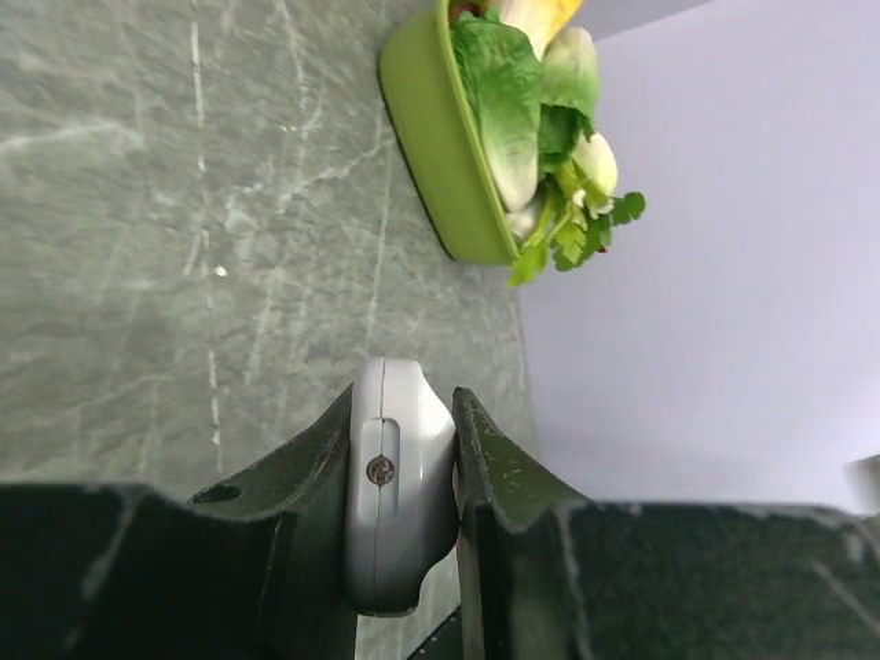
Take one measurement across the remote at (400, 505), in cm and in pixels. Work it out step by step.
Real size ≈ 4.8 cm
Edges: (397, 615), (406, 360)
Size in the image = sqrt((406 - 397)^2 + (615 - 360)^2) = 255 px
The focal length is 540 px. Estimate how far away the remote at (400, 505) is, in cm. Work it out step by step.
Depth = focal length * real size / size in the image = 540 * 4.8 / 255 = 10.2 cm
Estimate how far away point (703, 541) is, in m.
0.03
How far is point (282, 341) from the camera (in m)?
0.31
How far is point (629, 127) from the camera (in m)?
0.81
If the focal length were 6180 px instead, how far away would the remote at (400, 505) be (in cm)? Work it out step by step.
Depth = focal length * real size / size in the image = 6180 * 4.8 / 255 = 116.3 cm
